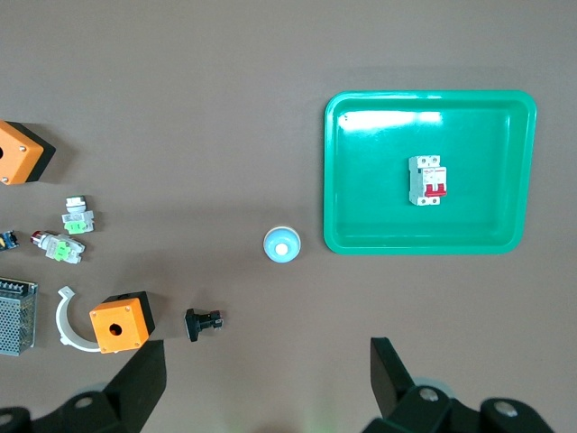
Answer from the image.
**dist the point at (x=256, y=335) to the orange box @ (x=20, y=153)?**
Around 484mm

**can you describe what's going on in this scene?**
a green tray with a white and red switch-like part in it sits on a plain grey surface. to its left are scattered parts, including two orange and black boxes, a white curved piece, a small round blue and white item and some white and green connectors or switches. two black gripper fingers reach in from the bottom of the view.

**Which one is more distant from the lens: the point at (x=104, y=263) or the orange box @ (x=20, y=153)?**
The point at (x=104, y=263)

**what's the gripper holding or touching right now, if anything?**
it doesn't look like it's holding anything, since its fingers are spread apart with nothing between them.

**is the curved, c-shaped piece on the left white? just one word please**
yes

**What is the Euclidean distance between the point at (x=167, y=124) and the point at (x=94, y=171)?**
Around 153mm

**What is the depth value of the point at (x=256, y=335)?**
Around 646mm

